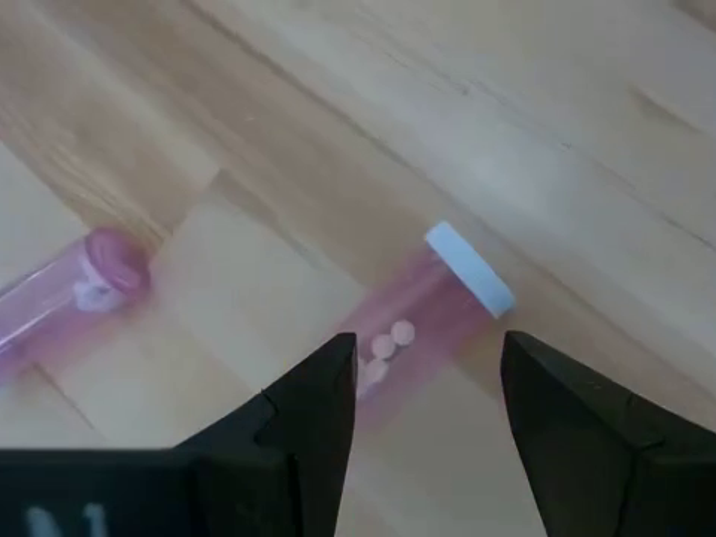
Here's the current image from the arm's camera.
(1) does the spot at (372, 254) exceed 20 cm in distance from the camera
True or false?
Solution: False.
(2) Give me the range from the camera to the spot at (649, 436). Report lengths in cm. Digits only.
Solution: 5.9
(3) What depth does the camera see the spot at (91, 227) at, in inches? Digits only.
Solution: 6.5
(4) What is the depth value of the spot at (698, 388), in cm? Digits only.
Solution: 11.3
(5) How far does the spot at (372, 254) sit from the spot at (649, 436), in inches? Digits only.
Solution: 3.5
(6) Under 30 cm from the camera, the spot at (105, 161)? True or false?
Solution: True.
